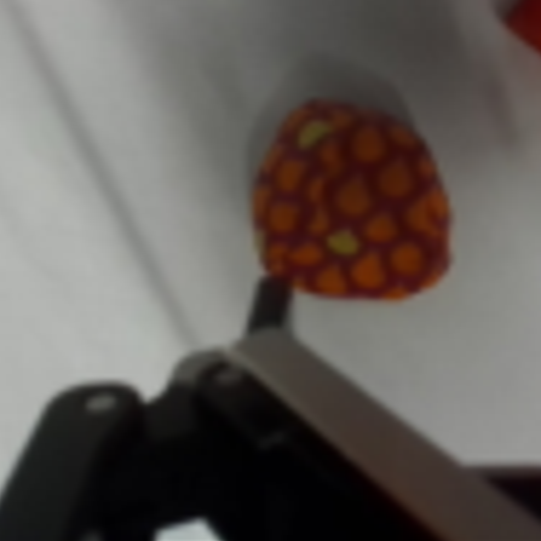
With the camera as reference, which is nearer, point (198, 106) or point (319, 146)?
point (319, 146)

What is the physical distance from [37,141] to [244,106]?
7.7 cm

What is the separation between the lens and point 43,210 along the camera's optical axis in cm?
27.2

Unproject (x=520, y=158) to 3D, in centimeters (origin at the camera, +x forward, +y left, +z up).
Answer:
(24.9, -9.3, 4.2)

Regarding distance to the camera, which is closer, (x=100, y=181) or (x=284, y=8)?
(x=284, y=8)

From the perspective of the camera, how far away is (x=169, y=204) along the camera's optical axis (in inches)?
10.50

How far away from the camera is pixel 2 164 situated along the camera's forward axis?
0.265 m

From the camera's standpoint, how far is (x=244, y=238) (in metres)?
0.271

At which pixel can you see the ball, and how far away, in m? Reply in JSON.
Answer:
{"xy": [348, 198], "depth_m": 0.215}

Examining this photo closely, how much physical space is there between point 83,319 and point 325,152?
0.132 m

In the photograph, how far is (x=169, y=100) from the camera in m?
0.250

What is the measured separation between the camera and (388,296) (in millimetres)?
230

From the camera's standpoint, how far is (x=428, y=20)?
0.231 m

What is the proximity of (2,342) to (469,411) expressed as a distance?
19.3 cm

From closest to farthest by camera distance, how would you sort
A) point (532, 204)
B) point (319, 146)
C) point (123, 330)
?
point (319, 146) < point (532, 204) < point (123, 330)

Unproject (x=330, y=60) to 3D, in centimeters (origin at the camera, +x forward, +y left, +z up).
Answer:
(24.0, -2.1, 7.5)

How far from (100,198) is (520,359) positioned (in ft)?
0.587

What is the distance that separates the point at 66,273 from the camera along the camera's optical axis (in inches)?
11.11
